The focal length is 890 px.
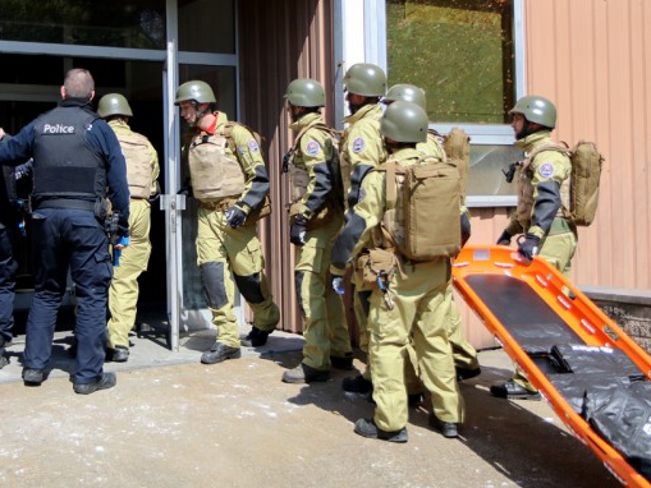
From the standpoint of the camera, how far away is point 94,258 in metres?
5.83

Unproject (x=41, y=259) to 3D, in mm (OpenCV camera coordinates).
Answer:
(-1881, 106, 5786)

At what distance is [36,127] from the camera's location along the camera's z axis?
5.73 meters

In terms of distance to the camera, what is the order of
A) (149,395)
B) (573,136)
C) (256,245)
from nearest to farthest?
(149,395) < (256,245) < (573,136)

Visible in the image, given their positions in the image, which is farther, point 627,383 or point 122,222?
point 122,222

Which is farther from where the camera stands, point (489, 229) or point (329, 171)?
point (489, 229)

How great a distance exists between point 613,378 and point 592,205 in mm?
2013

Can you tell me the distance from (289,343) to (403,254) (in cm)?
261

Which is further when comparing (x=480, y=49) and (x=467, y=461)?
(x=480, y=49)

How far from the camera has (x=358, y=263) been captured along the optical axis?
5.19 metres

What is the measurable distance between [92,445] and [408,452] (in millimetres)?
1753

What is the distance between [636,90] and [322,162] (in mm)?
4312

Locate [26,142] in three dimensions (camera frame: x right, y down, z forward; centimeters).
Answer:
(-197, -67, 575)

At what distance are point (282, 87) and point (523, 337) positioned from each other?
360 cm

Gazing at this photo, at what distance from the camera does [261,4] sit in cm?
801

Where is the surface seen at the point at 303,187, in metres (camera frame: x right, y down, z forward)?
(-0.16, -0.41, 6.45)

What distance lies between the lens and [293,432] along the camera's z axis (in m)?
5.28

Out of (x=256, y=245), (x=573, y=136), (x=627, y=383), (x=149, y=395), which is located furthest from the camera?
(x=573, y=136)

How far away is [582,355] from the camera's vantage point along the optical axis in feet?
16.3

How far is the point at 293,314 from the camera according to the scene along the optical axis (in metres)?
7.81

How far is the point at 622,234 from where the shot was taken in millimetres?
9052

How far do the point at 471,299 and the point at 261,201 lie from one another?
207cm

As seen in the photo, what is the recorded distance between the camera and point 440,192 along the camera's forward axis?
4.89 meters
